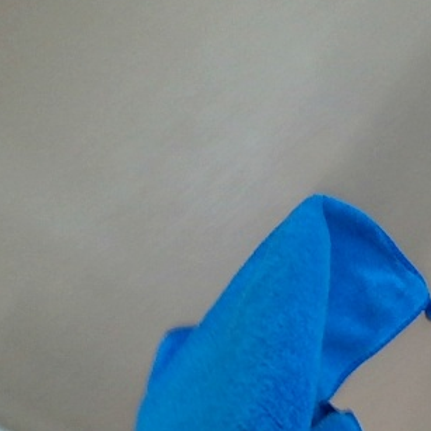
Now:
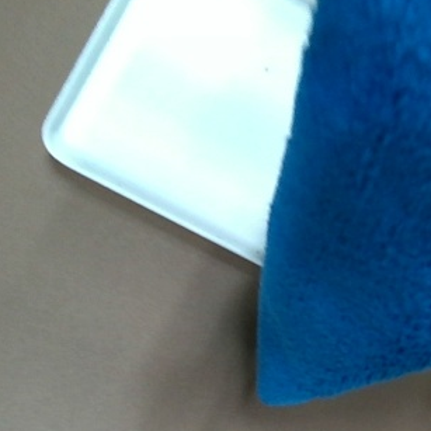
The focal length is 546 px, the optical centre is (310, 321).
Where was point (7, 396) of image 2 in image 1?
out of view
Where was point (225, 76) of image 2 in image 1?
out of view
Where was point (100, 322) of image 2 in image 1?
out of view
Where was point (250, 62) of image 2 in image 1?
out of view
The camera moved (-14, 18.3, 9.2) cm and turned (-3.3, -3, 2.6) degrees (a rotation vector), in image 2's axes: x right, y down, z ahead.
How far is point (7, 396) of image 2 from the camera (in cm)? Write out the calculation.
Match in image 1: out of view, so can't triangulate
Depth by eye ≈ 19.1 cm
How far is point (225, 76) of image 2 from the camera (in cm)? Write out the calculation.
Match in image 1: out of view, so can't triangulate
Depth by eye ≈ 20.3 cm
